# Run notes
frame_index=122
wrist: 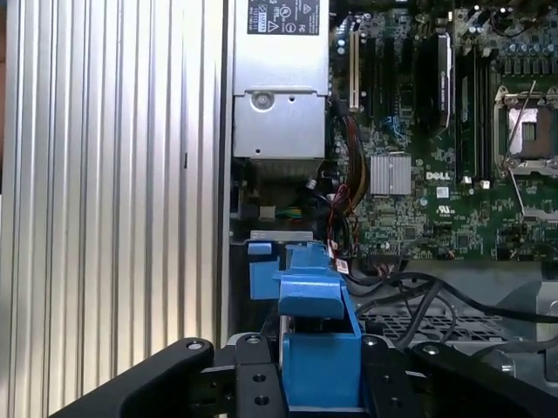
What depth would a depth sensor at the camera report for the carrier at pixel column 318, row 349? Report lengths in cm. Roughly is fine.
11

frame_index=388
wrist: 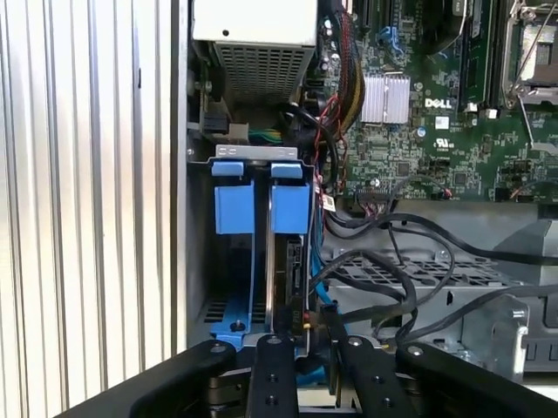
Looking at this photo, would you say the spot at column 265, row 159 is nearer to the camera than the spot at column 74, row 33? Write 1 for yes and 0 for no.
1

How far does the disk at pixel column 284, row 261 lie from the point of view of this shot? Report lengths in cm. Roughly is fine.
20

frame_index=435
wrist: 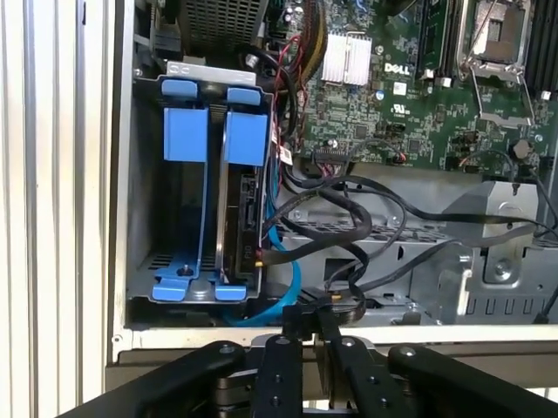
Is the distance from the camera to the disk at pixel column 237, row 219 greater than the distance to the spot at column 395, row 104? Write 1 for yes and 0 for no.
0

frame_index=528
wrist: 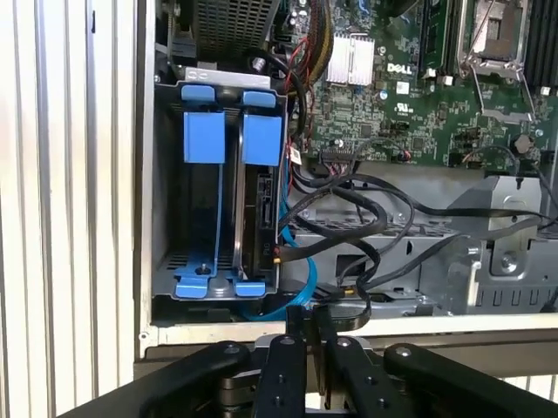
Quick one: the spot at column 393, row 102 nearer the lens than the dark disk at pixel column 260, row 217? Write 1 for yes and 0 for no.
0

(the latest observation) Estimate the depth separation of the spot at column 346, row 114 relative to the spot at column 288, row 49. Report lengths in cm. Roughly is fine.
5

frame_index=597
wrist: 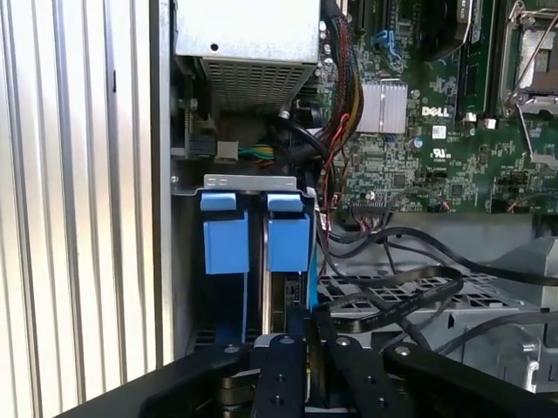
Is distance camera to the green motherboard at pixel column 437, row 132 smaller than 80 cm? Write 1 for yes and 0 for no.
1

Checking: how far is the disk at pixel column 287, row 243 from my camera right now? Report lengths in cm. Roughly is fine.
17

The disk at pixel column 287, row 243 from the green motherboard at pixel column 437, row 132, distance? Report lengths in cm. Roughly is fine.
22

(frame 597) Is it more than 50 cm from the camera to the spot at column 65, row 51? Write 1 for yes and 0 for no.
0

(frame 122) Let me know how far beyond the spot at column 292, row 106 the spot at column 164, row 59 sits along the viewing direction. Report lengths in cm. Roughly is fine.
17

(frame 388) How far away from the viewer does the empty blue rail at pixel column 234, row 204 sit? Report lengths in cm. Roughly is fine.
19

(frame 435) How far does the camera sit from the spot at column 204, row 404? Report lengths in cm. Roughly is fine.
10

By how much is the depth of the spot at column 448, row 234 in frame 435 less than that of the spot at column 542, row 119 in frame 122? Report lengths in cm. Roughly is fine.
7

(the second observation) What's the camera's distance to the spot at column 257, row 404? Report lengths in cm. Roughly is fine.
8

